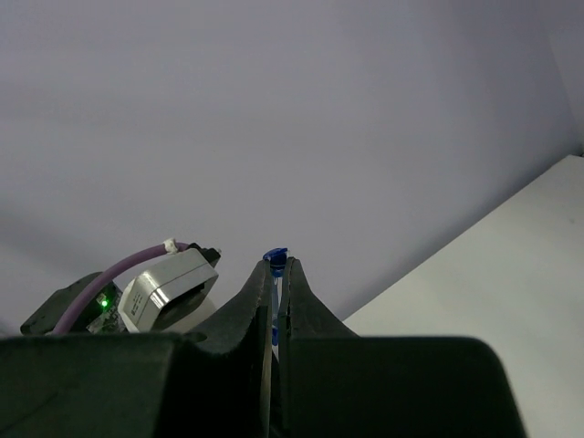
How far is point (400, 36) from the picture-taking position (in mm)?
559

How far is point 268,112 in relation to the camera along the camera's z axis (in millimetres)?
560

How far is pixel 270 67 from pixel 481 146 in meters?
0.401

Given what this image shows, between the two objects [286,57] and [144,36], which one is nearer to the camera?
[144,36]

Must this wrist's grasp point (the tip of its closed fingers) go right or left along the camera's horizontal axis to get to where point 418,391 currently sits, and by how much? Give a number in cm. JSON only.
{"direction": "right", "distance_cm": 1.6}

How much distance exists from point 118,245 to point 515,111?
720 millimetres

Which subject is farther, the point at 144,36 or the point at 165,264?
the point at 144,36

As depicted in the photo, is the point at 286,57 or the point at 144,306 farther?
the point at 286,57

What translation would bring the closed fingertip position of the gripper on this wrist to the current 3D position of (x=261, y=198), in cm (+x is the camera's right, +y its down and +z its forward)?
(-4.9, -5.8, 45.6)

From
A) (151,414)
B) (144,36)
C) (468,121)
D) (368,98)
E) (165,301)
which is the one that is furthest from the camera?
(468,121)

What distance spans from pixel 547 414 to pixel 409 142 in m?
0.424

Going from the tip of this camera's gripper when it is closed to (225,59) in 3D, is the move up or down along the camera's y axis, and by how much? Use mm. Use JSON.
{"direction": "up", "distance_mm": 254}

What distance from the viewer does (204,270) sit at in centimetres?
20.3

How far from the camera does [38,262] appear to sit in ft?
1.841

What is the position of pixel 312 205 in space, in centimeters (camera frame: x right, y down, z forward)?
(3.3, -2.7, 62.7)

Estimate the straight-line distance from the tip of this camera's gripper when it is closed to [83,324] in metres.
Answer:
0.157

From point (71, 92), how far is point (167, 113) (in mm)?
127

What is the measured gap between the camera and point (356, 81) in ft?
1.870

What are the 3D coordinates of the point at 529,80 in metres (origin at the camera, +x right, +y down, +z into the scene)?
(0.412, -0.246, 0.622)

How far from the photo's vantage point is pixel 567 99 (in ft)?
2.122

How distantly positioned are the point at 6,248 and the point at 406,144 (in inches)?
25.99

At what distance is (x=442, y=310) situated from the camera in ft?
1.852

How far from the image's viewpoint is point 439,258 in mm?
657

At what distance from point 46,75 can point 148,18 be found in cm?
15.5

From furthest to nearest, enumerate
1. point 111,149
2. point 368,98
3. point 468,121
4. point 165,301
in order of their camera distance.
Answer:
point 468,121, point 368,98, point 111,149, point 165,301

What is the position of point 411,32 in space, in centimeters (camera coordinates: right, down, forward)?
(18.5, -29.6, 56.0)

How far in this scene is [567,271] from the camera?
49.0cm
